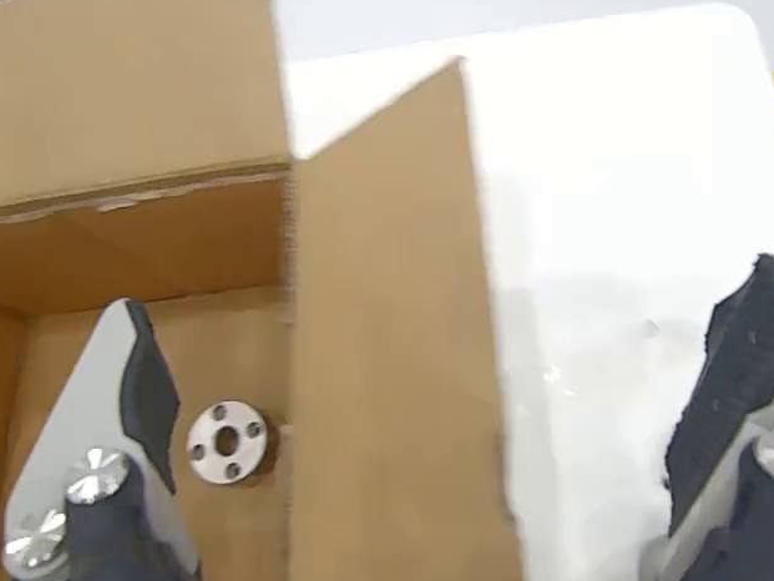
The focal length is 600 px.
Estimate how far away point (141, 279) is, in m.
0.439
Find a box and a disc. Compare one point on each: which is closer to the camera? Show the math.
Box: pixel (47, 158), depth ≈ 33.3 cm
Disc: pixel (229, 444), depth ≈ 41.6 cm
Compare the depths: 33.3 < 41.6
Answer: box
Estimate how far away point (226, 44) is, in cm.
31.5
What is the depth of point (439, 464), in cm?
20.0
